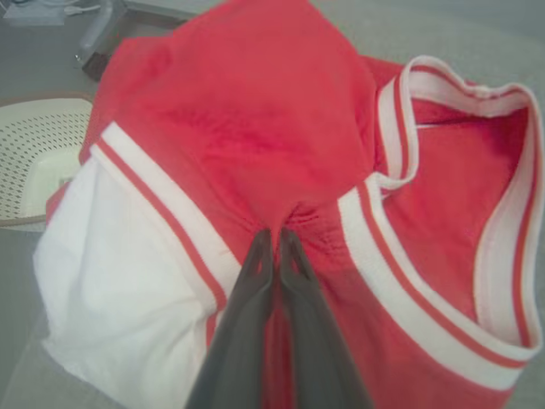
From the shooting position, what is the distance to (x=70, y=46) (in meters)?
0.757

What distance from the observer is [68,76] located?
28.33 inches

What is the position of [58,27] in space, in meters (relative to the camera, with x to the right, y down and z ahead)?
(-0.601, -0.497, 0.788)

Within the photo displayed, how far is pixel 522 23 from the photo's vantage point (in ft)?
1.228

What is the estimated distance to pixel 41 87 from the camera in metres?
0.719

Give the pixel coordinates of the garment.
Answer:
(260, 125)

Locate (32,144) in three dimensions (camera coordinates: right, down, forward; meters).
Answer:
(-0.525, -0.131, 0.612)

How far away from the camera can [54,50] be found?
2.490 feet

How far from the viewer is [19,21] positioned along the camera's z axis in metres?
0.803

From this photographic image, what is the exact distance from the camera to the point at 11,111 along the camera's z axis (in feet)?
1.786

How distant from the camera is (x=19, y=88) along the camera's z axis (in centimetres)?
72.5
